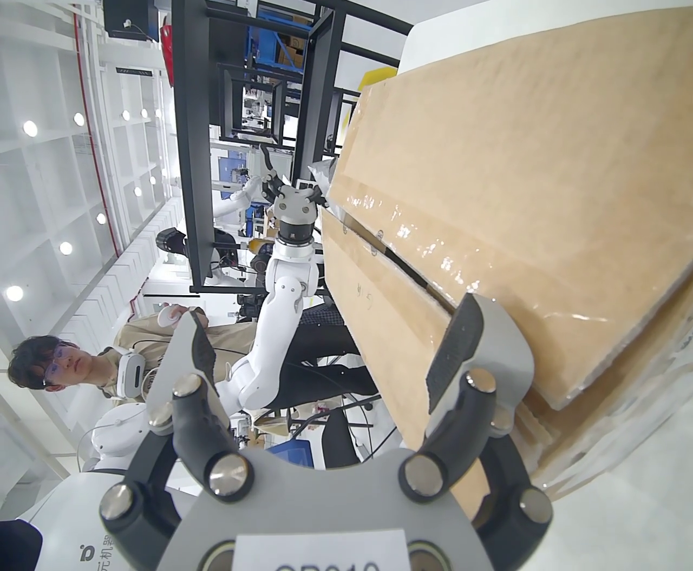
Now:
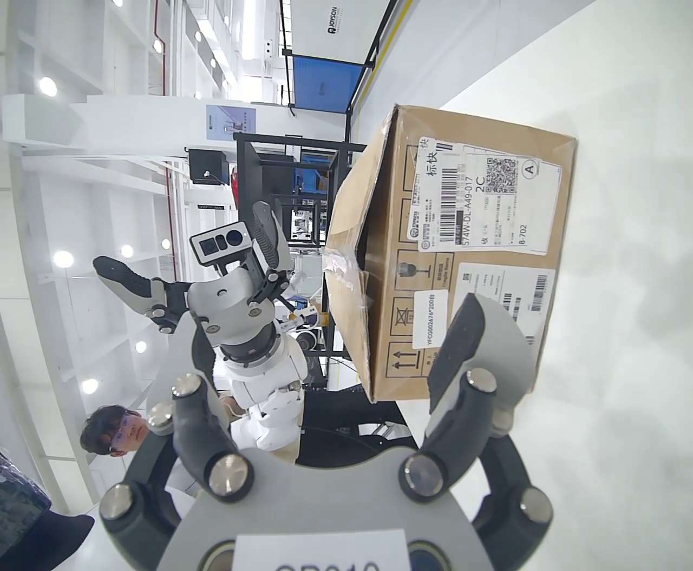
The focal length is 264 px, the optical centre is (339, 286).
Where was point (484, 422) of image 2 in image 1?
on the gripper
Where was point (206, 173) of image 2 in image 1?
[126, 22]
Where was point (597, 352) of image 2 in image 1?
out of view
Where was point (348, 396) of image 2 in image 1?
[315, 326]
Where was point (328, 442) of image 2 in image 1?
[294, 370]
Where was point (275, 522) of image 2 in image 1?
on the gripper
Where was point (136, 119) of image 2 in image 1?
out of view
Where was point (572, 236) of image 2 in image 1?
out of view
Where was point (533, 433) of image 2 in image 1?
[598, 501]
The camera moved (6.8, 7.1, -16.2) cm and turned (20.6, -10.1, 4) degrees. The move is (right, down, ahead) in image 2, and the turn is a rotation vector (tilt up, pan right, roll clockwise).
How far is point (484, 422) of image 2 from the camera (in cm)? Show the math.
Match in image 1: it moves with the camera, so can't triangulate
Depth: about 6.3 cm
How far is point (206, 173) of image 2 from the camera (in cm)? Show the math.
Match in image 1: (126, 22)
Lens distortion: too large to triangulate
Depth: about 382.1 cm
